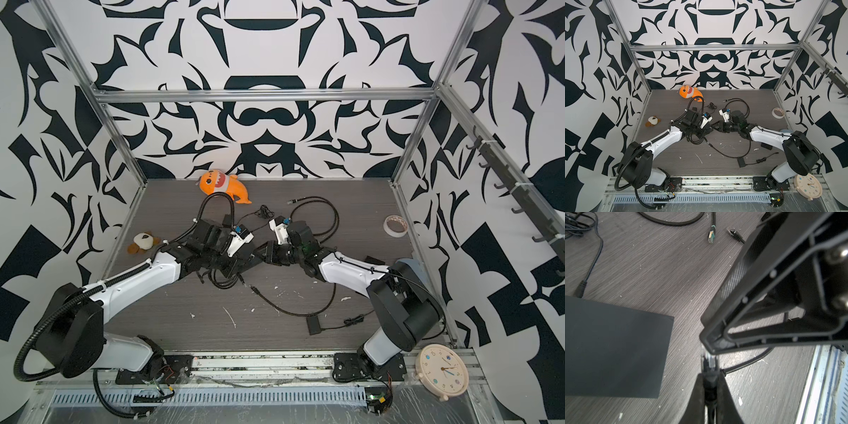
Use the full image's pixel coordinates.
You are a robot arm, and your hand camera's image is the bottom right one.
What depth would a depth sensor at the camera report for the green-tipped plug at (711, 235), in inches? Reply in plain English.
Maybe 10.1 in.
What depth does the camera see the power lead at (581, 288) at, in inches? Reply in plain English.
Its depth is about 6.5 in.
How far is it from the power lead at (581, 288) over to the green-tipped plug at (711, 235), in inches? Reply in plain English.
I get 9.7 in.
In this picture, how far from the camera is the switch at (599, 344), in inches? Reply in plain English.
Roughly 6.0 in from the viewpoint.
